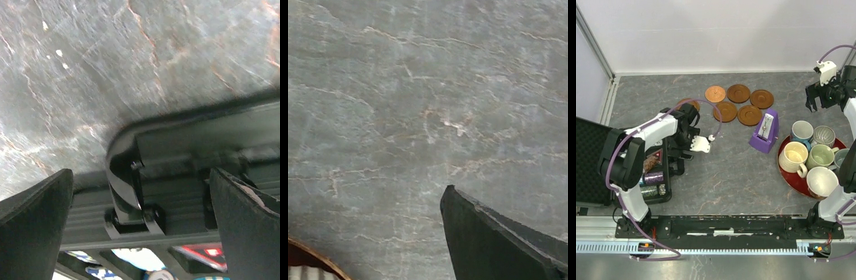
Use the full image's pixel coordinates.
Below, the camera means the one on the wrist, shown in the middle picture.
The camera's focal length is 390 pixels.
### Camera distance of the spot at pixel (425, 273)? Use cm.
Looks like 32.0 centimeters.

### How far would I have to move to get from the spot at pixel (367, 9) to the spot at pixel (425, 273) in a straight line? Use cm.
Looks like 21.5 centimeters.

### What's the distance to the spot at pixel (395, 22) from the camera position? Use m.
That's 0.313 meters.

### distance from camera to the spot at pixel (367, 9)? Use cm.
Its depth is about 30.6 centimeters.

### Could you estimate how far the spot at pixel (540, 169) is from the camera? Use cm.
Around 35.2 centimeters.

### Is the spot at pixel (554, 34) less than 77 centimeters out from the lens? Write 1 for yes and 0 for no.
1

